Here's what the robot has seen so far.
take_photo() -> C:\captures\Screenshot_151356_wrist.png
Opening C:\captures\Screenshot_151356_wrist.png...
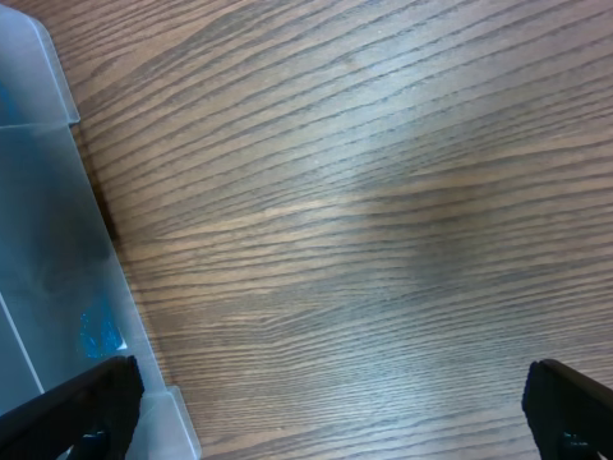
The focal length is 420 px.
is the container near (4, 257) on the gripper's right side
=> No
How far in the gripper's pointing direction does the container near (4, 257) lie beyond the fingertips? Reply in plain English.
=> 12.5cm from the fingertips.
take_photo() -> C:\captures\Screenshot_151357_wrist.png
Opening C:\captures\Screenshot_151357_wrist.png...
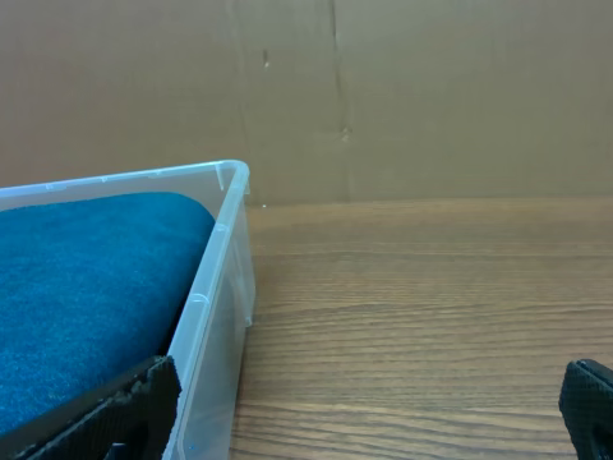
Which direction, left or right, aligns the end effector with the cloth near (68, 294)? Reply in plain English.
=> left
